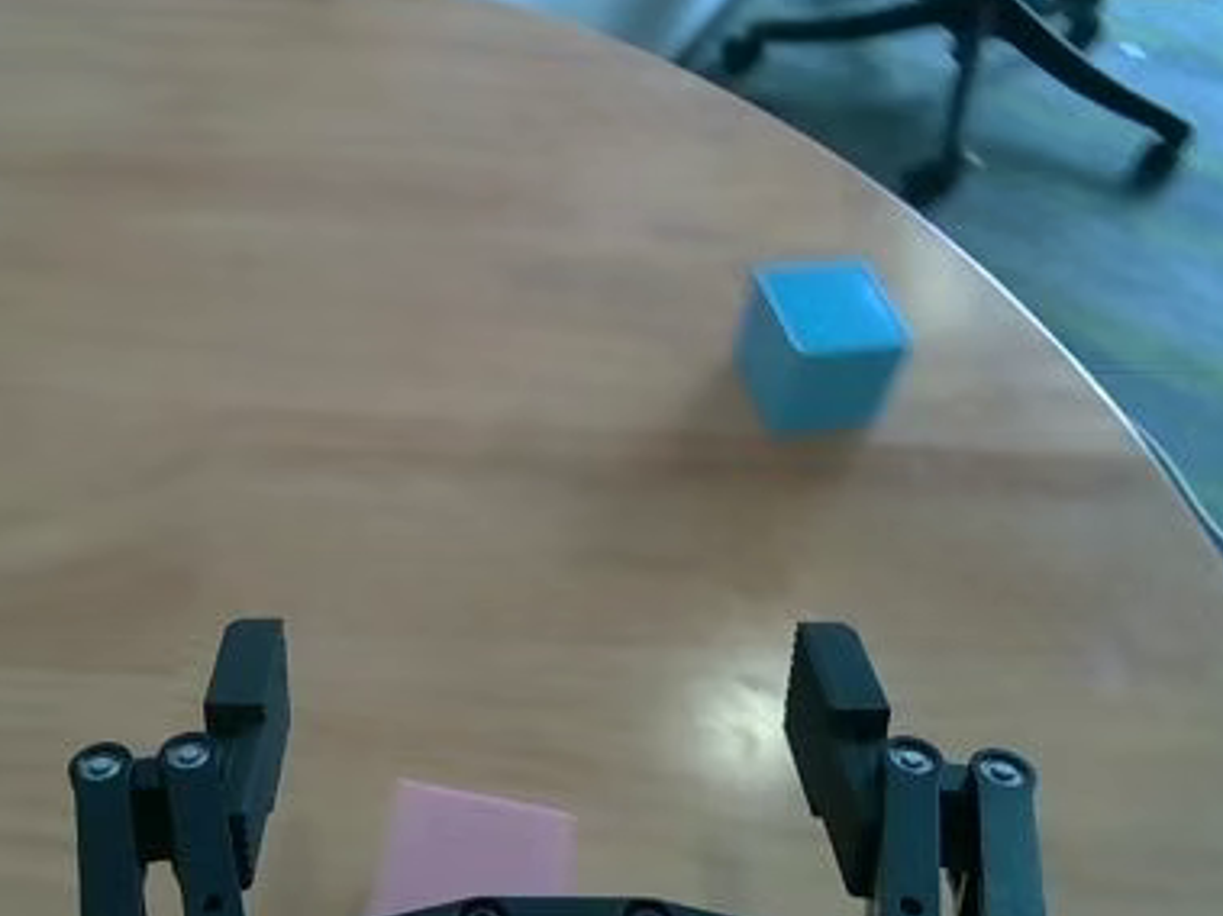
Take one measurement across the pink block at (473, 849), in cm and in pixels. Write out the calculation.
Actual size ~ 3.2 cm
Edge pixels: (385, 849), (576, 849)
Size in the image = 576 - 385 = 191 px
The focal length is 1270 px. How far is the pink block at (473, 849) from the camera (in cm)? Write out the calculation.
Depth = focal length * actual size / size in the image = 1270 * 3.2 / 191 = 21.3 cm
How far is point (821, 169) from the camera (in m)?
0.404
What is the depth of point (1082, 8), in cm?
188.5
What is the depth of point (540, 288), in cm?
35.4
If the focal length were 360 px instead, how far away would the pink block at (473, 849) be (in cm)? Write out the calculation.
Depth = focal length * actual size / size in the image = 360 * 3.2 / 191 = 6.0 cm
